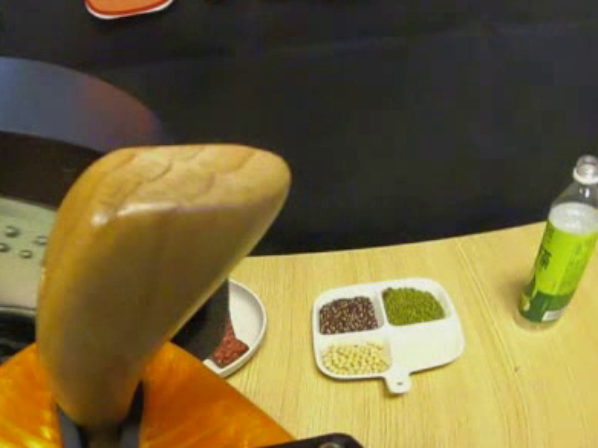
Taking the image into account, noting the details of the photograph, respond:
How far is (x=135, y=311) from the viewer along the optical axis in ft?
0.269

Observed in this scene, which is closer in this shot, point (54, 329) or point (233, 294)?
point (54, 329)

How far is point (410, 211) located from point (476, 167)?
0.126 meters

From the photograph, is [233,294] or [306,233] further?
[306,233]

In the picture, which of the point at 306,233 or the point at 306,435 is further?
the point at 306,233

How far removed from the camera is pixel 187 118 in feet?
2.005

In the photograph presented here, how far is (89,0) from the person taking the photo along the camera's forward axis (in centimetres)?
50.4

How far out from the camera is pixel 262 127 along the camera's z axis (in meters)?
0.630

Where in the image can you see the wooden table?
[533,435]

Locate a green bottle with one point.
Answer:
(560, 243)

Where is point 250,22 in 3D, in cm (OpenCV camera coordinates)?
(-4.8, -27.4, 54.6)

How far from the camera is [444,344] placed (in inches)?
19.86

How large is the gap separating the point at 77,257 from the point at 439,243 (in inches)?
26.30

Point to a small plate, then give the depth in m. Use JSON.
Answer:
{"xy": [242, 331], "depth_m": 0.541}

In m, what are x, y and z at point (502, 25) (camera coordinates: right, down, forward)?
(0.313, -0.271, 0.595)

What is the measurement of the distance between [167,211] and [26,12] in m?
0.626

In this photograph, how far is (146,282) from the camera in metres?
0.077

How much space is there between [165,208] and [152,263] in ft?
0.036

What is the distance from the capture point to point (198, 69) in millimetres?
574

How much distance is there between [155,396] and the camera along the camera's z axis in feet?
0.364
